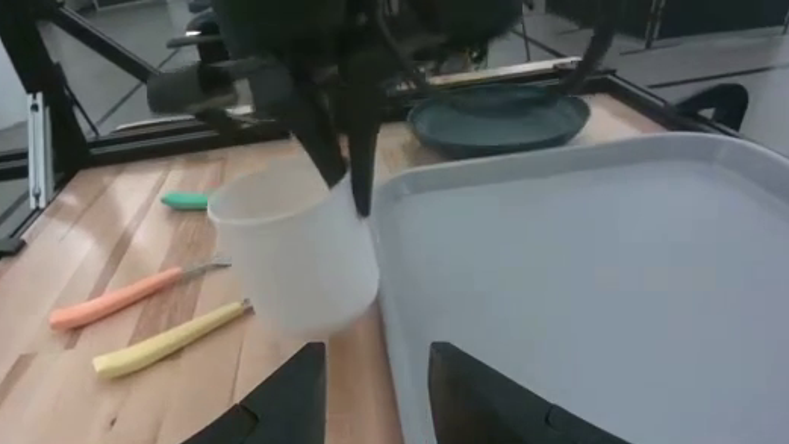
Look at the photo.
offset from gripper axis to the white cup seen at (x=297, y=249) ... 2.8 cm left, 2.1 cm down
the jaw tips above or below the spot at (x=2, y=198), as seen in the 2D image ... below
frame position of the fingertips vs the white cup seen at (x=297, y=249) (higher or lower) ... lower
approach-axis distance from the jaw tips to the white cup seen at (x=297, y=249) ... 14.6 cm
